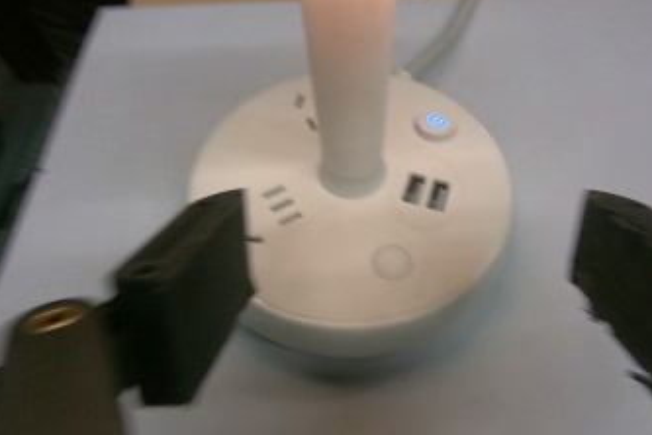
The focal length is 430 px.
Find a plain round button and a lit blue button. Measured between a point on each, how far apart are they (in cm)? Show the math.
Plain round button: at (392, 261), depth ≈ 13.5 cm
Lit blue button: at (435, 122), depth ≈ 16.8 cm
Gap across the image ≈ 5.4 cm
Depth gap = 16.8 − 13.5 = 3.3 cm
Distance = √(gap across the image² + depth gap²) = √(5.4² + 3.3²) = 6.3 cm
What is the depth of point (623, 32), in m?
0.259
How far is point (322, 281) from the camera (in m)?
0.131
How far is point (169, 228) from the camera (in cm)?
8.0
